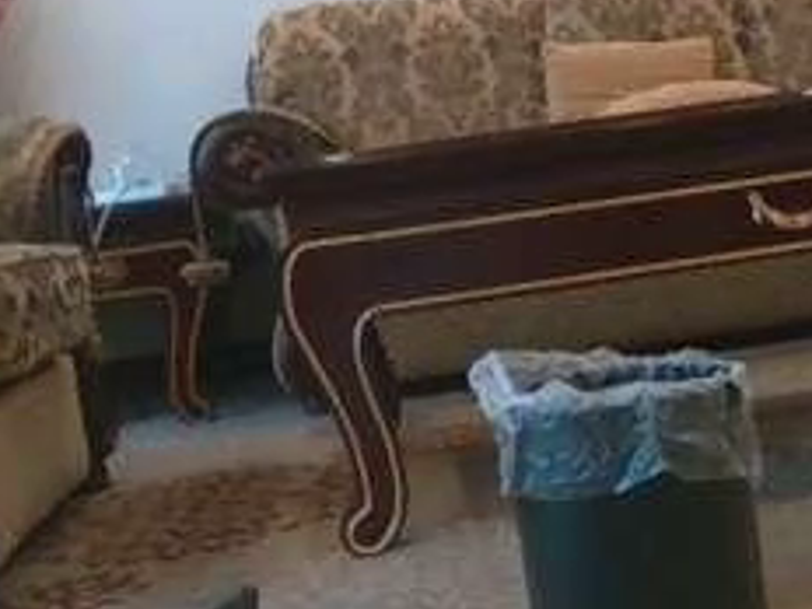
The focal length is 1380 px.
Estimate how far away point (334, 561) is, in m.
1.786
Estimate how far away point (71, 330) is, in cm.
211.7
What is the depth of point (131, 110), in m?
3.802
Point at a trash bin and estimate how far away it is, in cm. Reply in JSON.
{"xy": [628, 453], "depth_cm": 113.4}
